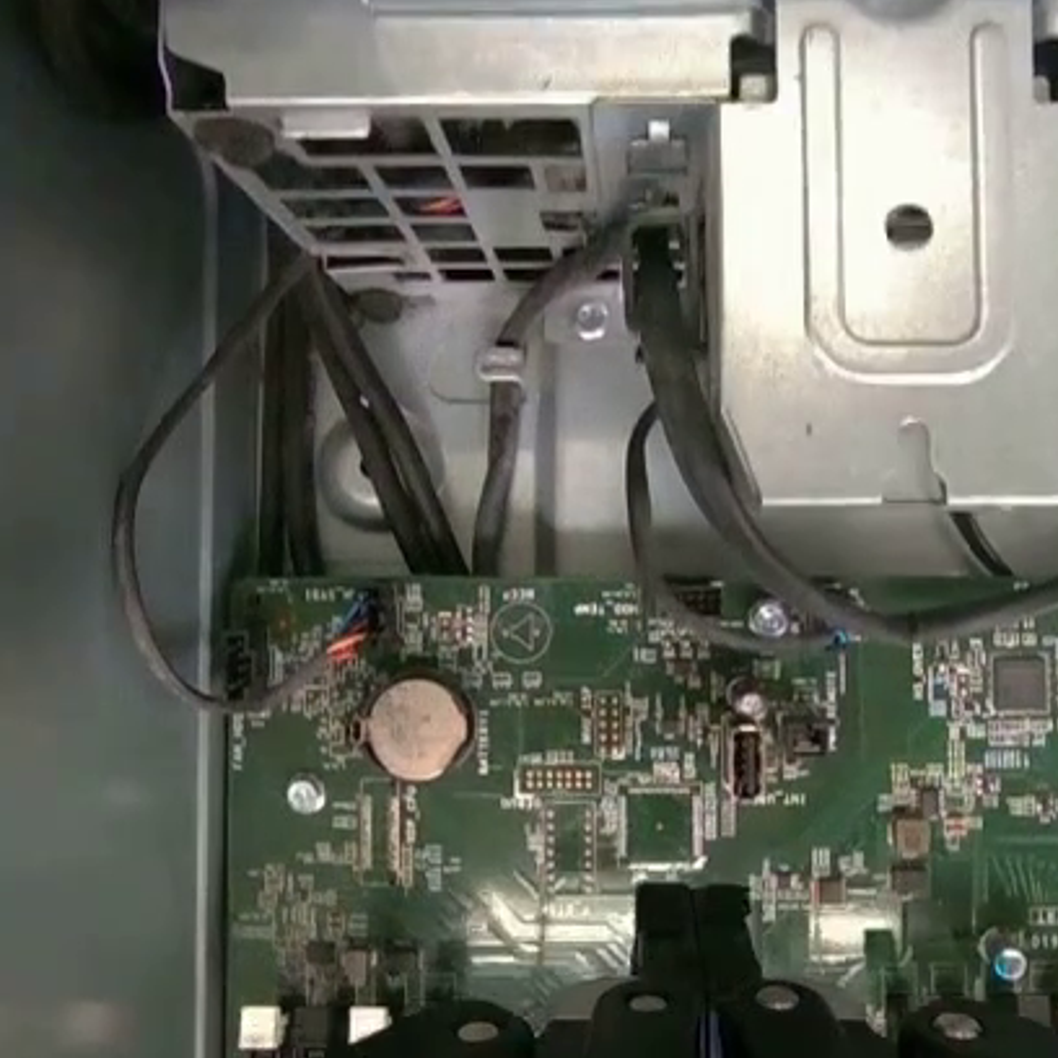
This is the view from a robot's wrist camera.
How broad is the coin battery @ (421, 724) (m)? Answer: 0.02 metres
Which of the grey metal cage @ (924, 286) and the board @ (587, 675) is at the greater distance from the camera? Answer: the board
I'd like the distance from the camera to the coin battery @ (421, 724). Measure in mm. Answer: 204 millimetres
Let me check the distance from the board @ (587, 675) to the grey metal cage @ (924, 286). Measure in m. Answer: 0.11 metres
